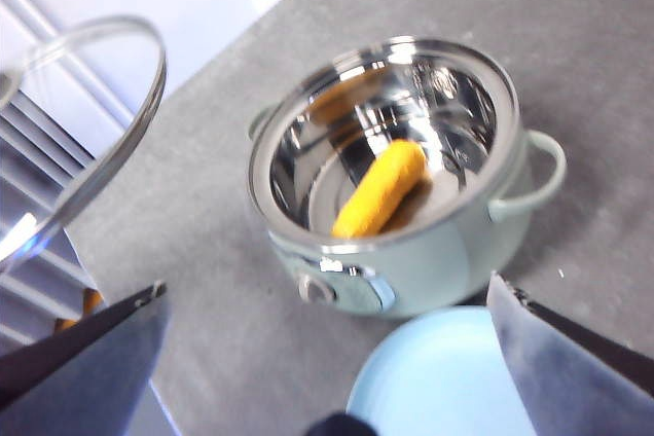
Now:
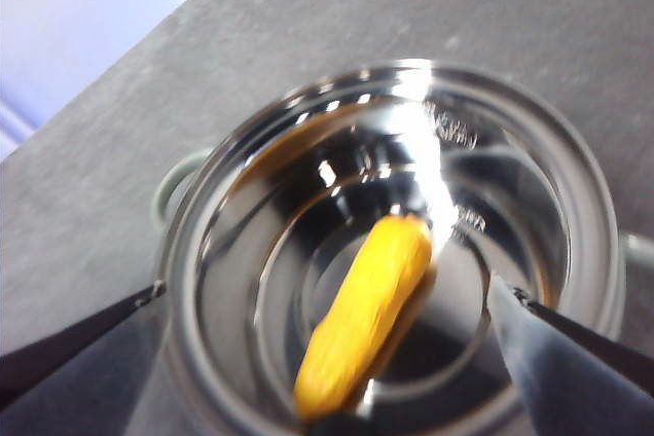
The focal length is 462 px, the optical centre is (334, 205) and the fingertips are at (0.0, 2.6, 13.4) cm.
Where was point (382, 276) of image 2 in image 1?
[388, 172]
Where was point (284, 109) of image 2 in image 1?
[331, 69]
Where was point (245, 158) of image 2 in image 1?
[306, 100]
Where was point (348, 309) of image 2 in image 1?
[365, 190]
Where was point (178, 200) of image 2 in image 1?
[261, 127]
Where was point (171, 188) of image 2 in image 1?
[256, 124]
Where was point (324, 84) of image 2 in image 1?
[355, 55]
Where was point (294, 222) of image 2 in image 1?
[338, 152]
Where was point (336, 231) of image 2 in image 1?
[365, 160]
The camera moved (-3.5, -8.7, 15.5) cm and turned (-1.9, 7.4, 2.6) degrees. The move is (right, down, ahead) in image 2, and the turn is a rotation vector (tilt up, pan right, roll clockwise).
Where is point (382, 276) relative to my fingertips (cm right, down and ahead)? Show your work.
Match in image 1: (388, 172)
Lens distortion: small
Without the rotation = (388, 172) rotated by (1.9, -7.4, -2.6) degrees = (326, 156)
Shift in y = 156 - 276 = -120 px
Pixels from centre = 156 - 205 = -49 px
Depth = (focal length · move down - pixels from centre · move ahead) / shift = (462 · (-8.7) - (-49) · 15.5) / (-120) = (-4019.4 - (-759.5)) / (-120) = -3259.9 / (-120) = 27.2 cm
Right of the camera = (x - centre x) · depth / focal length = (382 - 334) · 27.2 / 462 = 2.8 cm
Down from the camera = (y - centre y) · depth / focal length = (276 - 205) · 27.2 / 462 = 4.2 cm
From the fingertips = (right, down, depth) - fingertips = (2.8, 4.2, 27.2) - (0.0, 2.6, 13.4) = (2.8, 1.6, 13.8) cm
Between the fingers? no
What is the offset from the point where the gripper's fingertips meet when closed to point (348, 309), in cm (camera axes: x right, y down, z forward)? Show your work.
Match in image 1: (365, 190)
Lens distortion: small
Without the rotation = (365, 190) rotated by (1.9, -7.4, -2.6) degrees = (304, 175)
Shift in y = 175 - 309 = -134 px
Pixels from centre = 175 - 205 = -30 px
Depth = (focal length · move down - pixels from centre · move ahead) / shift = (462 · (-8.7) - (-30) · 15.5) / (-134) = (-4019.4 - (-465)) / (-134) = -3554.4 / (-134) = 26.5 cm
Right of the camera = (x - centre x) · depth / focal length = (348 - 334) · 26.5 / 462 = 0.8 cm
Down from the camera = (y - centre y) · depth / focal length = (309 - 205) · 26.5 / 462 = 6.0 cm
From the fingertips = (right, down, depth) - fingertips = (0.8, 6.0, 26.5) - (0.0, 2.6, 13.4) = (0.8, 3.4, 13.1) cm
Between the fingers? no
